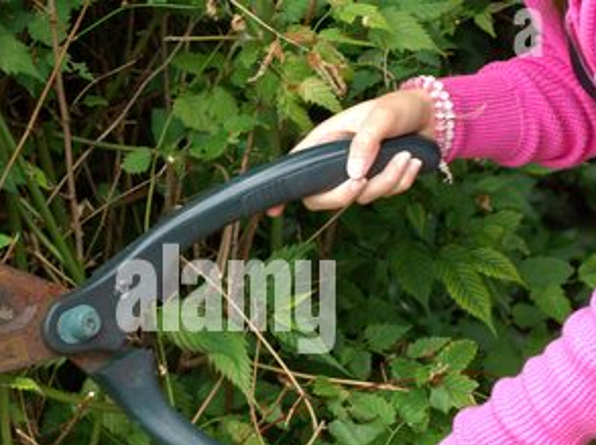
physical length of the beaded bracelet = 7.5 centimetres.
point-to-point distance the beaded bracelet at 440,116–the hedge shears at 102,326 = 27.9 centimetres.
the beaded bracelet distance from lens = 80.3 centimetres.
